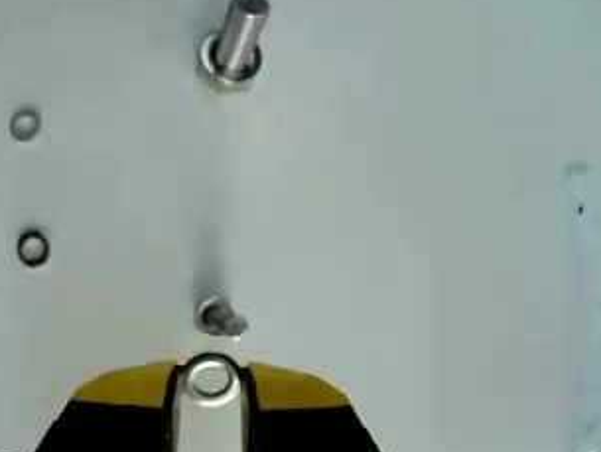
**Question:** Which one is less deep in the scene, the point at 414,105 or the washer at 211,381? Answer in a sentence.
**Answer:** Looking at the point at 414,105 and the washer at 211,381, the camera sits closer to the washer at 211,381.

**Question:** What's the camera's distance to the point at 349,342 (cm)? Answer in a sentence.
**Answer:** The depth of the point at 349,342 is 23.3 centimetres.

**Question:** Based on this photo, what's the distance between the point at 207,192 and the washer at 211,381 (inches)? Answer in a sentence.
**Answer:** The distance from the point at 207,192 to the washer at 211,381 is 4.8 inches.

